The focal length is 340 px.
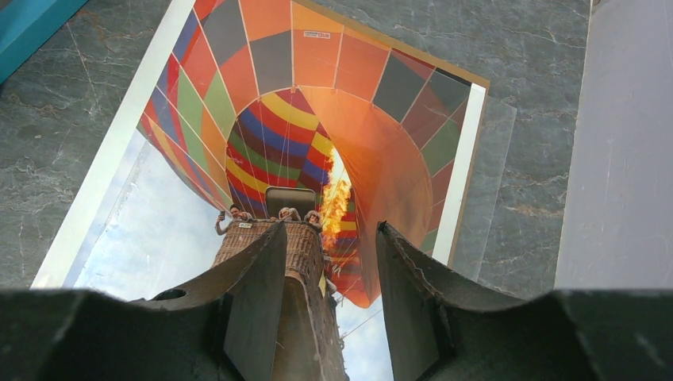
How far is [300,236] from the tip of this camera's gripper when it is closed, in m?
0.135

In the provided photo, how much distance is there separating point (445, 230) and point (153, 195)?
0.811 feet

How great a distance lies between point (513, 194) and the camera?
1.121ft

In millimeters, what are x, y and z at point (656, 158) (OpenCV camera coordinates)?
(302, -31, 320)

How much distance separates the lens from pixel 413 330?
0.077 meters

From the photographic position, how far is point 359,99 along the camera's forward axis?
0.313m

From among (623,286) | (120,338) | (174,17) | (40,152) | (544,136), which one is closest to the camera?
(120,338)

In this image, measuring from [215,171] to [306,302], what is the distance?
0.417 feet

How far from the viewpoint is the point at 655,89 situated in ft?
1.121

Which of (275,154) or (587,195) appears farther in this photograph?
(587,195)

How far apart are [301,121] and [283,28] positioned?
8.7 centimetres

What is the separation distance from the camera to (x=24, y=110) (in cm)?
25.1

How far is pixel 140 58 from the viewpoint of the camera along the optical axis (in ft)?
0.907

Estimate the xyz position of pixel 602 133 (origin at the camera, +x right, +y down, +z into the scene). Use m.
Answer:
(0.299, -0.065, 0.379)

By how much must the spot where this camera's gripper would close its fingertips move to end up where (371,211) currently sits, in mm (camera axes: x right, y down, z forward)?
(33, 0, 150)

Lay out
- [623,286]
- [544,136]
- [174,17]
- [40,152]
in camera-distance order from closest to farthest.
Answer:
[40,152] → [174,17] → [623,286] → [544,136]

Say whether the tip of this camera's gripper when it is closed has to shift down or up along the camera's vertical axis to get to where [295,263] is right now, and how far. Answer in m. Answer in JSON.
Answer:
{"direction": "down", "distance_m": 0.041}

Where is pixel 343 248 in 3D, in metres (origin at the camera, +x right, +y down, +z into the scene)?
(0.007, 0.048, 0.288)

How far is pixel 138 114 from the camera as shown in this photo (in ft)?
0.865

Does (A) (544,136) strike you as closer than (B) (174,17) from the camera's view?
No

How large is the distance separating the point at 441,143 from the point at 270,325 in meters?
0.271

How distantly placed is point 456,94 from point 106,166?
315 millimetres

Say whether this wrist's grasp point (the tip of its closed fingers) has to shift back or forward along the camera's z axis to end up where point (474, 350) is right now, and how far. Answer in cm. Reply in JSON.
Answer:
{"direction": "back", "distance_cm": 9.9}

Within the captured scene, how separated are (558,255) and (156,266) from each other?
0.369 m

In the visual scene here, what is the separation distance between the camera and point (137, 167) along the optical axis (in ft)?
0.848

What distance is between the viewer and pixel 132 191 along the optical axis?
0.255 meters

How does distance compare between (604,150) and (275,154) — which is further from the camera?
(604,150)
